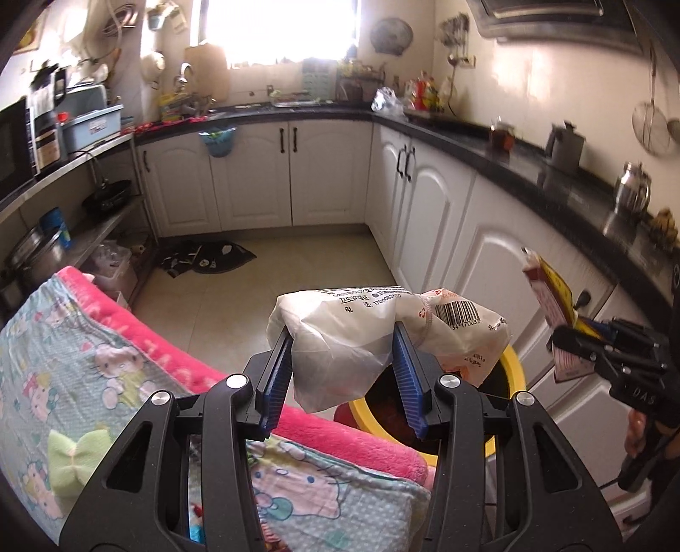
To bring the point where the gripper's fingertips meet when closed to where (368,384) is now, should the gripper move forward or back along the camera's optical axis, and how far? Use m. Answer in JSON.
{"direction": "back", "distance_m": 0.025}

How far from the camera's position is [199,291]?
3.725 feet

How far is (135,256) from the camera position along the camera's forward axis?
1.009m

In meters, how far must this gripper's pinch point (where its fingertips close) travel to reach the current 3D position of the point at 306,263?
1.239

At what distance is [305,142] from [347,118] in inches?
9.25

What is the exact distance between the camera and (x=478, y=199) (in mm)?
509

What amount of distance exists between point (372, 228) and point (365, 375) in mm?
1328

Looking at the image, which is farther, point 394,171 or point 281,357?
point 394,171

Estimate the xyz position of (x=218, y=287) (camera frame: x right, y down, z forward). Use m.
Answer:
(-0.586, 0.083, 1.171)

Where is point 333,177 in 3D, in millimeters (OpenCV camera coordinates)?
(-29, -483, 1298)

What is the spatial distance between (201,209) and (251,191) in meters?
0.310

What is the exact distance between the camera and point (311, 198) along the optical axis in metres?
1.359

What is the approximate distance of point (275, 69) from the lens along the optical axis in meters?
1.304

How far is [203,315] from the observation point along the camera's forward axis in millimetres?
1030

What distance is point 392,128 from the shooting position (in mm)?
936

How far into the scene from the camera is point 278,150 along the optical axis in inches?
45.65

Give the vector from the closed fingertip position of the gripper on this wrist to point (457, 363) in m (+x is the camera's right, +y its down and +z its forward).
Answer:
(0.075, 0.024, 0.015)

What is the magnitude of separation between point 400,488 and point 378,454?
0.137 ft

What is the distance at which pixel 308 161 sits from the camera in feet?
4.026

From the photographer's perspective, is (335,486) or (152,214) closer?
(335,486)

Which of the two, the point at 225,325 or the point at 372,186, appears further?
the point at 372,186

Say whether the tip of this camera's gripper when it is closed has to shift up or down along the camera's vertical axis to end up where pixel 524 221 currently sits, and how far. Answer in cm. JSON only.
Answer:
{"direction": "up", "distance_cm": 12.2}

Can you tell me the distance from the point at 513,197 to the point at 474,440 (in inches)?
19.13

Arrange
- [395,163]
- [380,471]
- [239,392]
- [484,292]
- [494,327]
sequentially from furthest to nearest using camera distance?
[395,163], [484,292], [380,471], [494,327], [239,392]

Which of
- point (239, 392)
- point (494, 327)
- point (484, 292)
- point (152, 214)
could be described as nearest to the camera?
point (239, 392)

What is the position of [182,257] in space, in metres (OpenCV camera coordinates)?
(-0.889, -0.071, 1.291)

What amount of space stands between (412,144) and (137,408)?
0.976m
